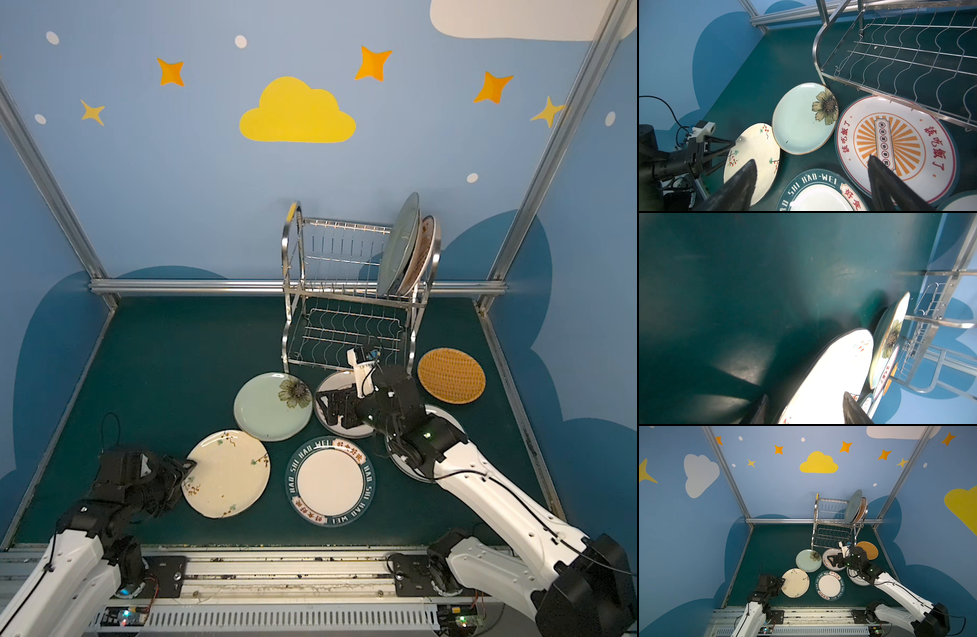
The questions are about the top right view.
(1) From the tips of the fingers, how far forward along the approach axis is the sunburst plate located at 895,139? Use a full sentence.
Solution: Depth-wise, along the approach, the sunburst plate located at 895,139 lies in front of the fingers by 11.7 cm.
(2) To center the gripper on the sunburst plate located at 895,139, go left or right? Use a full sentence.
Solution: Horizontally, the sunburst plate located at 895,139 is offset from the gripper to the right.
